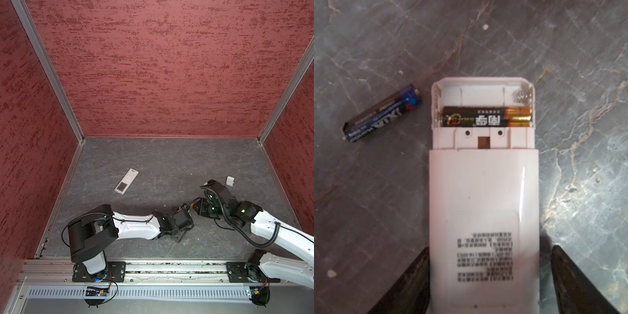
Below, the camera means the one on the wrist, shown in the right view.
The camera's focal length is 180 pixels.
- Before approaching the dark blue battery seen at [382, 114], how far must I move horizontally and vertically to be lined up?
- 5.5 cm left, 6.5 cm up.
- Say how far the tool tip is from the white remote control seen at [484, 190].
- 3.8 cm.
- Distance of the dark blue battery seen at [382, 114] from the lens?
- 9.1 cm.
